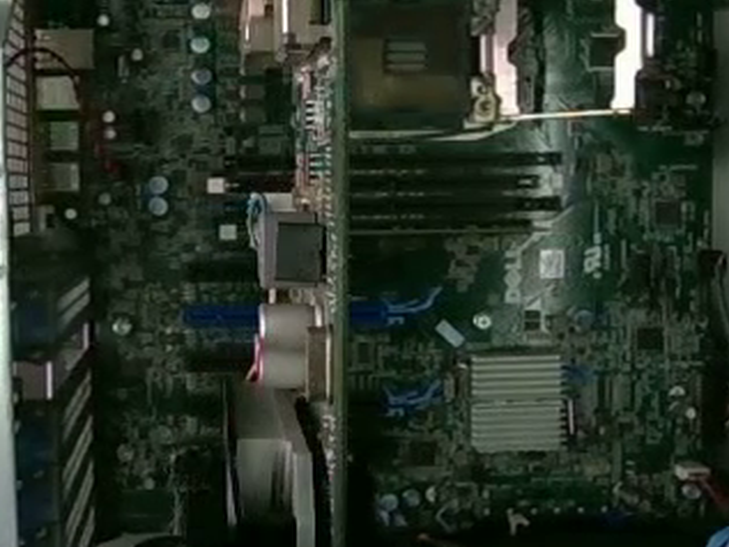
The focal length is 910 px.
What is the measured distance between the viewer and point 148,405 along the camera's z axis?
408 millimetres

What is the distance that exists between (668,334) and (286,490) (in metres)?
0.351

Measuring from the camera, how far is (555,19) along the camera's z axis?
0.422 metres

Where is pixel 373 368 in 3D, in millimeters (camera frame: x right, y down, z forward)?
(3, 43, 423)

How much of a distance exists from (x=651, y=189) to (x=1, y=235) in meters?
0.301

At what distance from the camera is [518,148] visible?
42.3 centimetres

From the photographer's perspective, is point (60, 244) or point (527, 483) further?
point (527, 483)

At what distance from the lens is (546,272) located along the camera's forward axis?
432mm

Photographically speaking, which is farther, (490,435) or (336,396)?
(490,435)

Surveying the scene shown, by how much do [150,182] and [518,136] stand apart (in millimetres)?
167

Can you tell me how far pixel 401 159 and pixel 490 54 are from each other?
0.061 meters

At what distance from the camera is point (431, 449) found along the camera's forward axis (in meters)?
0.430

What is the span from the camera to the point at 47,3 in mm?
376

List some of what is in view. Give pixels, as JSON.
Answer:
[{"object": "gpu", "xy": [313, 191]}]

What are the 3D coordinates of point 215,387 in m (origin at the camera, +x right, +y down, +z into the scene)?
(-0.068, 0.052, 0.412)

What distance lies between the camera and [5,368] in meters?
0.251

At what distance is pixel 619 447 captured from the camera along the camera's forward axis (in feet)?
1.463
